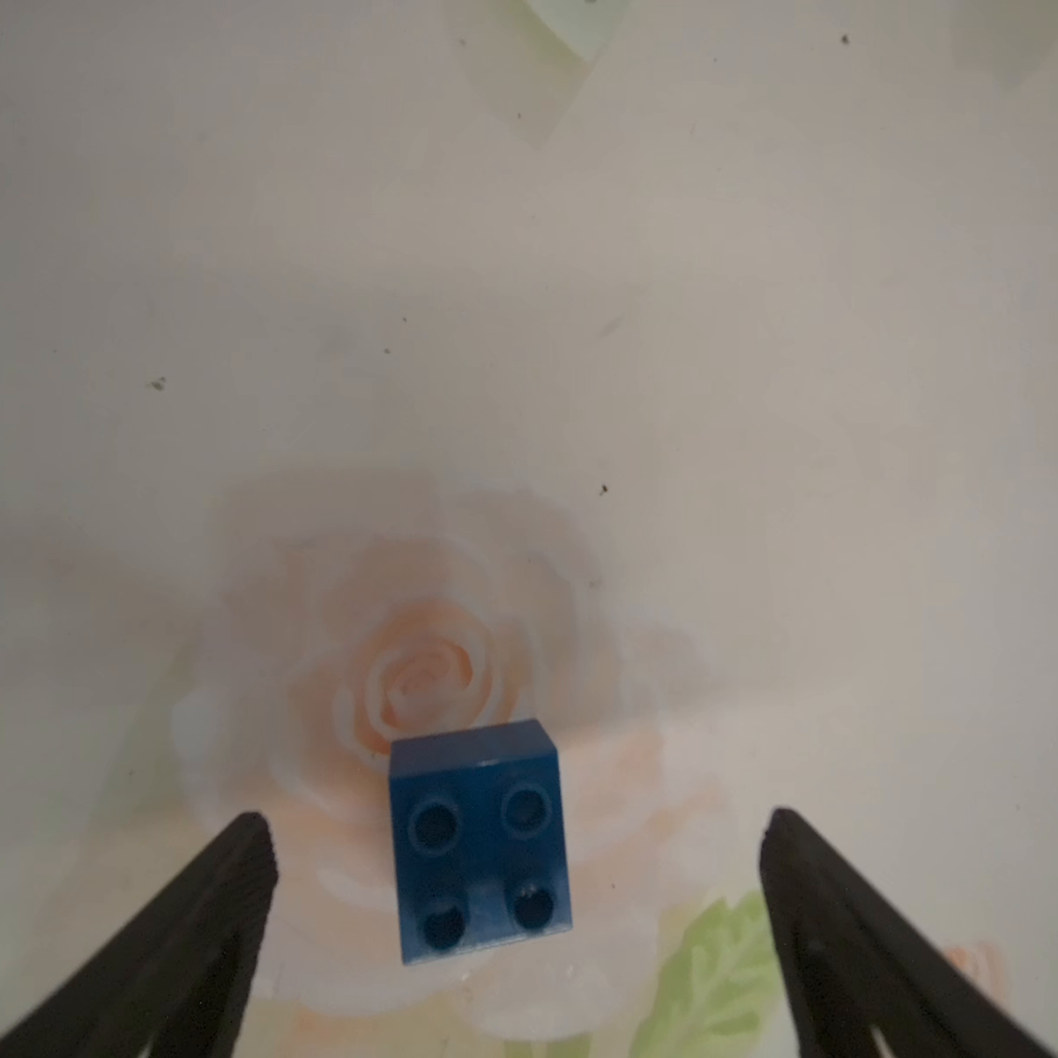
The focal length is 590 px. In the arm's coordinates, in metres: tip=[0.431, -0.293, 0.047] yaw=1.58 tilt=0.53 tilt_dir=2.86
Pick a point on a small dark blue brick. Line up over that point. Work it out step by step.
Small dark blue brick: pixel (473, 784)
Spot straight below the gripper: (514, 817)
Gap right in the picture ≈ -0.007 m
Gap up in the picture ≈ 0.006 m
Picture right, in the arm's axes = (cos(yaw), sin(yaw)) = (cos(1.58), sin(1.58)) = (-0.009, 1.000)
Picture up, in the arm's axes = (-sin(yaw), cos(yaw)) = (-1.000, -0.009)
Move = gap right × picture right + gap up × picture up = -0.007 × (-0.009, 1.000) + 0.006 × (-1.000, -0.009) = (-0.006, -0.007) m
Goal = tip + move = (0.431, -0.293) + (-0.006, -0.007) = (0.425, -0.300) m
Length of the move = √((-0.006)² + (-0.007)²) = 0.009 m
Lined up to begin with (within 0.02 m)? 0.009 < 0.02, so yes
